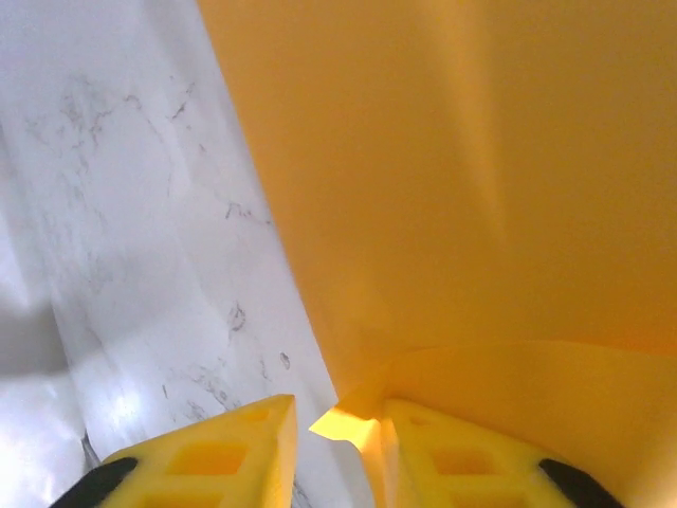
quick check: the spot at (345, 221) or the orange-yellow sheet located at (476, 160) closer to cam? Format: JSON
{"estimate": "orange-yellow sheet located at (476, 160)"}
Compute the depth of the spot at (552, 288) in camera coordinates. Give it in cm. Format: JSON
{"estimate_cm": 6.1}
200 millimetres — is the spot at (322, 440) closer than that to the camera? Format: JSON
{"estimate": true}
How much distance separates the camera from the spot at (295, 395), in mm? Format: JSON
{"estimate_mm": 124}
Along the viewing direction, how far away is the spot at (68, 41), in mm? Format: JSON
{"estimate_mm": 206}
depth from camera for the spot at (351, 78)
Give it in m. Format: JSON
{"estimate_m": 0.080}
